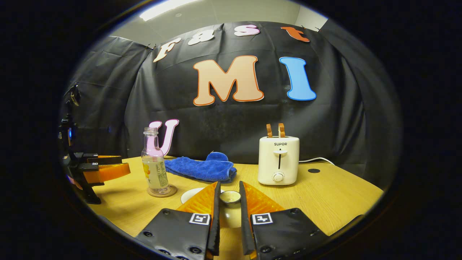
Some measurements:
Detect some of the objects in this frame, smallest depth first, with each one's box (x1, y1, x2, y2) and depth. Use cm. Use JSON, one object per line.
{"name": "white plate", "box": [180, 188, 224, 204], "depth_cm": 18.8}
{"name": "clear plastic bottle", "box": [141, 127, 171, 195], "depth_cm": 23.9}
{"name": "white toaster", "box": [257, 136, 300, 185], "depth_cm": 31.5}
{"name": "blue towel", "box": [165, 152, 237, 183], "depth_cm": 41.8}
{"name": "decorative letter", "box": [279, 57, 316, 101], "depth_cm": 49.8}
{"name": "decorative letter", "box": [193, 55, 264, 106], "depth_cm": 56.9}
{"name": "decorative letter", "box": [147, 119, 179, 156], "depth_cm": 70.4}

